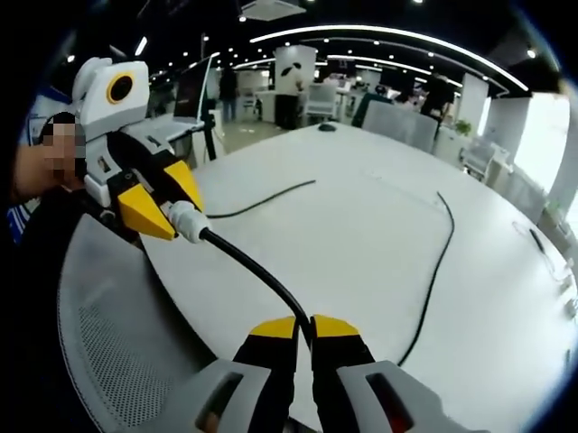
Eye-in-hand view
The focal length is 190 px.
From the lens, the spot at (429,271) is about 12 inches away.
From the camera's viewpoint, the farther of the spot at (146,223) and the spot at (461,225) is the spot at (461,225).
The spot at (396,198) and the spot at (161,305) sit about 23 inches from each other.
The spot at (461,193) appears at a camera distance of 21 inches.
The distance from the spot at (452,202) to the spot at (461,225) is 5 inches.
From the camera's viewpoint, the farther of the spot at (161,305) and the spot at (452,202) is the spot at (452,202).
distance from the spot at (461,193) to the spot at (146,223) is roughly 34 inches
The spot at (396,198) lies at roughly 19 inches from the camera.
